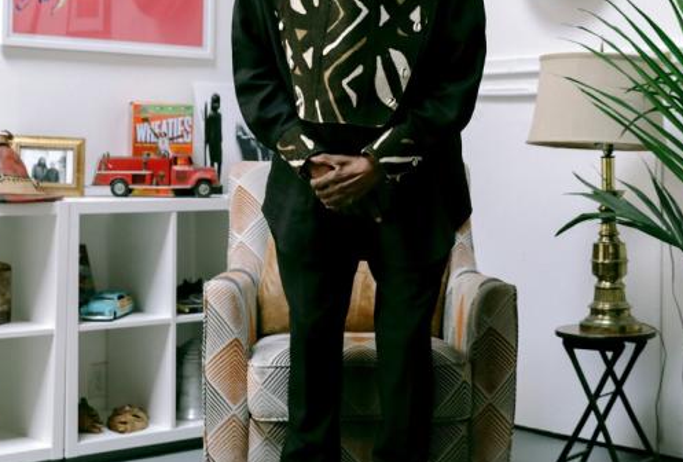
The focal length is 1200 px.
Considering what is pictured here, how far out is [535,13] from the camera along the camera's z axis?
4000 millimetres

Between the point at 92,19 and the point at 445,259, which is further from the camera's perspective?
the point at 92,19

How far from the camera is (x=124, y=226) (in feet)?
12.9

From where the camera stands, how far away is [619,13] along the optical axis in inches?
139

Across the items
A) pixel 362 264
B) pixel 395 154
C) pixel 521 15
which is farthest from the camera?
pixel 521 15

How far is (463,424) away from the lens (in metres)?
2.86

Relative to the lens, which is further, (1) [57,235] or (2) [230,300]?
(1) [57,235]

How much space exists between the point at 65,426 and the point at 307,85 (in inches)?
56.5

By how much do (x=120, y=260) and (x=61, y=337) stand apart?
19.7 inches

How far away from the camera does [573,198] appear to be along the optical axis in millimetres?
3886

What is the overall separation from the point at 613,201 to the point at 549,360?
120 centimetres

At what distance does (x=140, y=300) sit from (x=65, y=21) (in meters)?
0.93

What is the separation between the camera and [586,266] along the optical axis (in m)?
3.86

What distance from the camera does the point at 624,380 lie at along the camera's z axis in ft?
11.2

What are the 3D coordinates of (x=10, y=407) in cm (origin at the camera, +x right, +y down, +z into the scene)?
(-100, 53, 370)

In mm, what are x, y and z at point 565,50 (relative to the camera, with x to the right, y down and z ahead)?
(733, -591, 3898)

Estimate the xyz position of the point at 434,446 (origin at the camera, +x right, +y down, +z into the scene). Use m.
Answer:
(0.22, 0.50, 2.85)

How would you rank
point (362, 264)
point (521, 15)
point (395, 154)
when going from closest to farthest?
point (395, 154) → point (362, 264) → point (521, 15)

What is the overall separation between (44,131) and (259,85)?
1.37 m

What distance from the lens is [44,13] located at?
3815 millimetres

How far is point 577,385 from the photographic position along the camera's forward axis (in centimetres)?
392

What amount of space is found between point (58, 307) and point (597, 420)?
5.31 feet

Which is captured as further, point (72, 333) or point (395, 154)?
point (72, 333)
